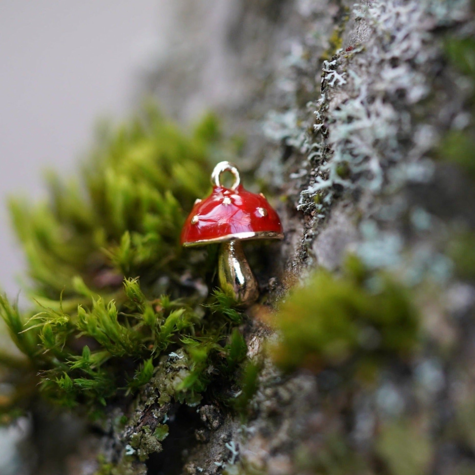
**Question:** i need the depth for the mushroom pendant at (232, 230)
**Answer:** Approximately 2.5 in.

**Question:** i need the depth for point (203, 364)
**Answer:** Approximately 2.5 in.

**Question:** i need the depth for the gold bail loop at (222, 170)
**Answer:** Approximately 2.8 in.

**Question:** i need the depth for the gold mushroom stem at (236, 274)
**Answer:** Approximately 2.7 in.

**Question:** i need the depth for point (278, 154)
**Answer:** Approximately 3.1 in.

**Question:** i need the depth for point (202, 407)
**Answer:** Approximately 2.5 in.

